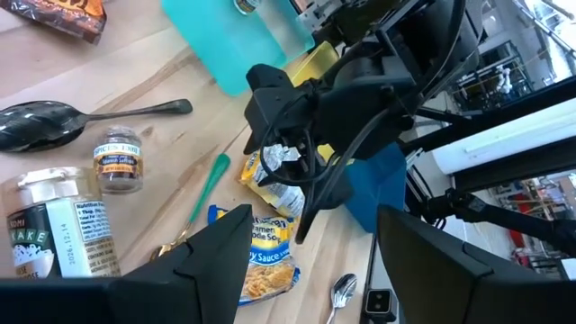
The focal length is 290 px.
To narrow the gap between the can at (55, 211) and the green handle at (220, 166) by nudging only the green handle at (220, 166), which side of the green handle at (220, 166) do you touch, left or right, in the camera's view?
(A) left (B) right
B
If the small brown-lidded jar at (119, 166) were knocked straight sideways toward the farther of the photo's left and right edges, which edge would it head for, right or left?
(A) right (B) left
A
If the spoon at (42, 124) is dragged toward the green handle at (220, 166), which side of the spoon at (42, 124) trails, right or left?
(A) left (B) right
A
Suppose another picture is butted against this photo's left edge. Is the spoon at (42, 124) nearer that shared border than the opposite edge?
(A) no (B) yes
B
